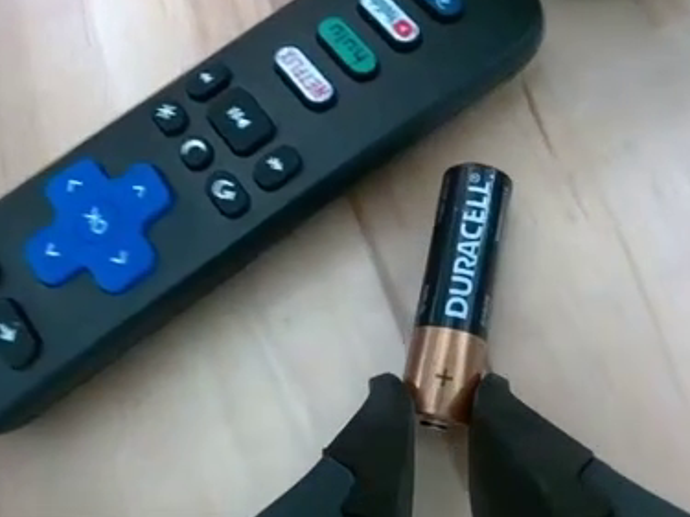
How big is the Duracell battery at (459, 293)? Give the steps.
Actual span: about 4.7 cm
Edges: (436, 427), (482, 166)
Apparent span = sqrt((482 - 436)^2 + (427 - 166)^2) = 265 px
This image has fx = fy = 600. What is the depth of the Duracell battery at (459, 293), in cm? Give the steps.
Depth = focal length * actual span / apparent span = 600 * 4.7 / 265 = 10.6 cm
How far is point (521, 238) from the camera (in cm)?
11.5
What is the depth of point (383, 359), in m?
0.109
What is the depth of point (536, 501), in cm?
6.2
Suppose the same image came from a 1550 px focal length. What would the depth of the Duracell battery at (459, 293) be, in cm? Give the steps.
Depth = focal length * actual span / apparent span = 1550 * 4.7 / 265 = 27.5 cm
